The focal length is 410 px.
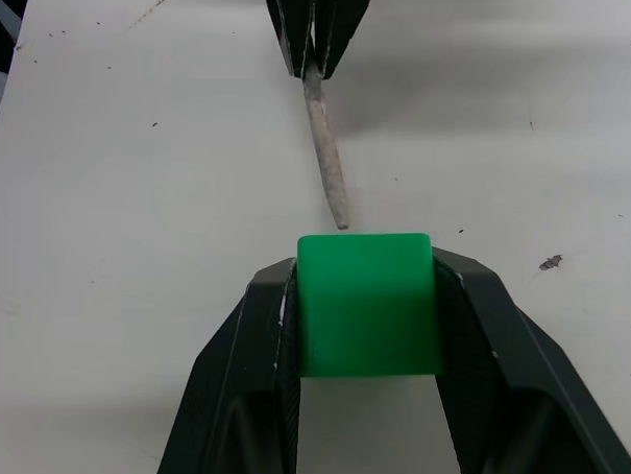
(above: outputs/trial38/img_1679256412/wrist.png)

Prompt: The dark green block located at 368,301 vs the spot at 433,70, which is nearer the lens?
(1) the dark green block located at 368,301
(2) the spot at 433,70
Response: (1) the dark green block located at 368,301

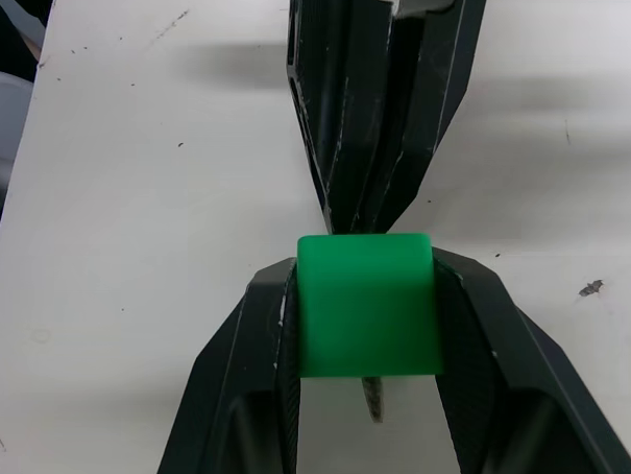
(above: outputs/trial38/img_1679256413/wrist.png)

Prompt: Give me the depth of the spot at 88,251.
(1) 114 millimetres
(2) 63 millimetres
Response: (1) 114 millimetres

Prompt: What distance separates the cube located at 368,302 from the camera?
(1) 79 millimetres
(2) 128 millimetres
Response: (1) 79 millimetres

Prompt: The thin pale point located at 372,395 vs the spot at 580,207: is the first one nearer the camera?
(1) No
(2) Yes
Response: (2) Yes

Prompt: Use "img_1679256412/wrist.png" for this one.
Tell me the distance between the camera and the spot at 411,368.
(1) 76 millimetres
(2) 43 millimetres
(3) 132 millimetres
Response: (1) 76 millimetres

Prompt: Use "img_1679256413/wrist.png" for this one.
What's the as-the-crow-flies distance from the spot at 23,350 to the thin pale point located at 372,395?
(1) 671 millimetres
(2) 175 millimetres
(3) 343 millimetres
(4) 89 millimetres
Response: (4) 89 millimetres

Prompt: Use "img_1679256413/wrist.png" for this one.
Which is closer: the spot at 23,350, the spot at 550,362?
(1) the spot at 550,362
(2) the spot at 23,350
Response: (1) the spot at 550,362

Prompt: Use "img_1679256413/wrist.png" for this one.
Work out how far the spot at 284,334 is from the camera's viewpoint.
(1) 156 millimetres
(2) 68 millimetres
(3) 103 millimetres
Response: (2) 68 millimetres

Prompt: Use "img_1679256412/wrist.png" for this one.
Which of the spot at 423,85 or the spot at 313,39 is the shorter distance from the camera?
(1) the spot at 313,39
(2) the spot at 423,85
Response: (1) the spot at 313,39

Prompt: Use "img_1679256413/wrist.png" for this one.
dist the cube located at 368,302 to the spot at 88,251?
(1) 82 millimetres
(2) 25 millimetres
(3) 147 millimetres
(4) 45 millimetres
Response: (1) 82 millimetres

